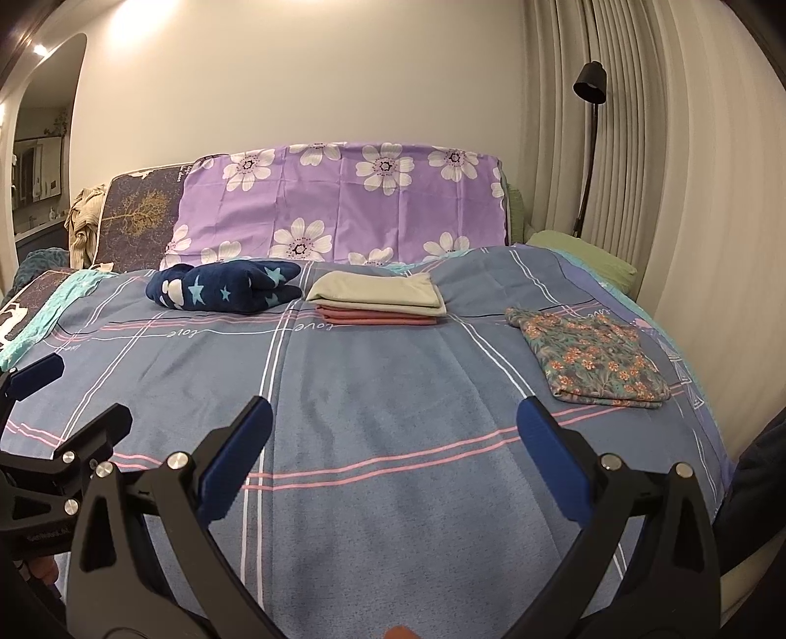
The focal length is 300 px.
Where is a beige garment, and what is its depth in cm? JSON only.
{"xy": [413, 294], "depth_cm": 53.1}
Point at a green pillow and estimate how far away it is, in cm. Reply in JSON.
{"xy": [609, 267], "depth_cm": 78.0}
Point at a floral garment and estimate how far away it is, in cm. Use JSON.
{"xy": [593, 360], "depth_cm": 36.2}
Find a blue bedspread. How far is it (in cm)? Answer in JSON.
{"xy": [394, 500], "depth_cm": 23.2}
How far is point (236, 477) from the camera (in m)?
0.075
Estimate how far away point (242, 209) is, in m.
1.052
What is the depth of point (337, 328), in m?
0.496
